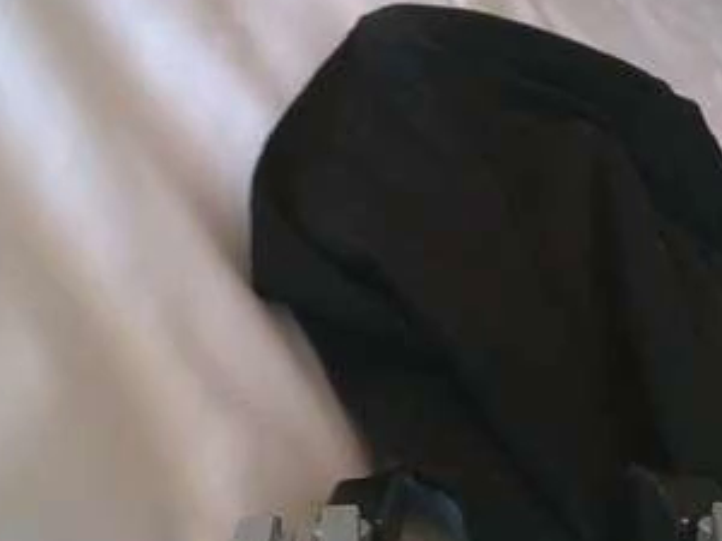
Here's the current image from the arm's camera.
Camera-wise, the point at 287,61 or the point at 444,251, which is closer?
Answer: the point at 444,251
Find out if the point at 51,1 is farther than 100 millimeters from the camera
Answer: yes
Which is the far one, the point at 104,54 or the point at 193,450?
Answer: the point at 104,54
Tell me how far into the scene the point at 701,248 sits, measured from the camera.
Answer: 372 millimeters
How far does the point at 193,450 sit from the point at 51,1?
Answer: 132 millimeters
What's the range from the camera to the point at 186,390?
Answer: 186 millimeters
